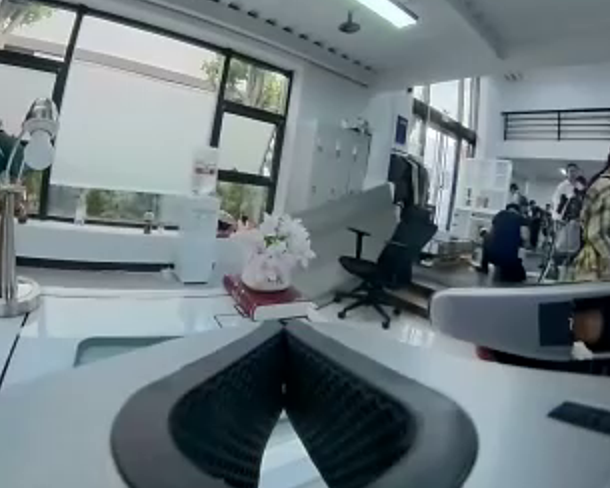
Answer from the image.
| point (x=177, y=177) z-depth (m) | 3.08 |
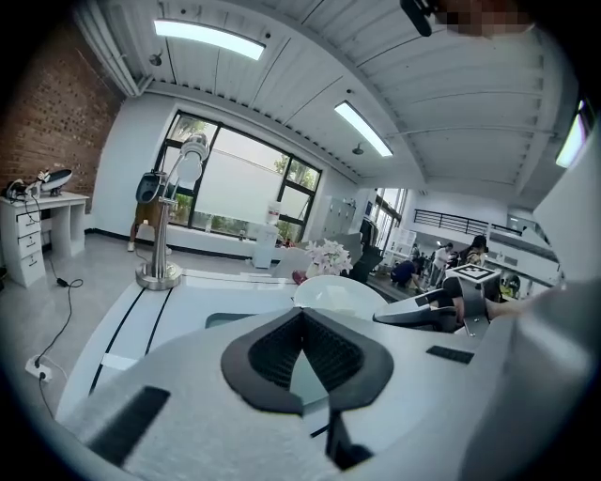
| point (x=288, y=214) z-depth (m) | 3.50 |
